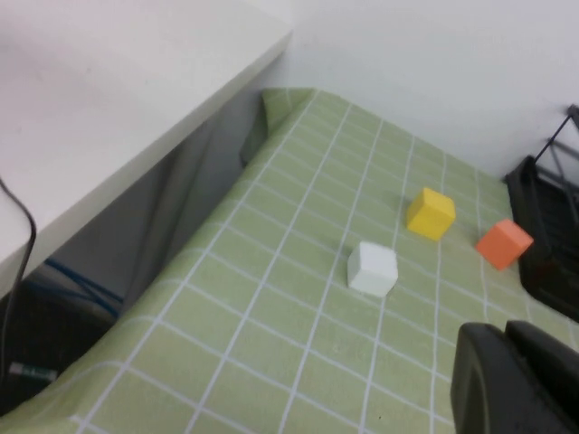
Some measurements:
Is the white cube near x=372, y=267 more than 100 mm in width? no
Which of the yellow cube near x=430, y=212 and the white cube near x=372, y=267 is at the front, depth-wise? The nearer one is the white cube.
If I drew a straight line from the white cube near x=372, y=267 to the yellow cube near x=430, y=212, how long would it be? Just about 0.148 m.
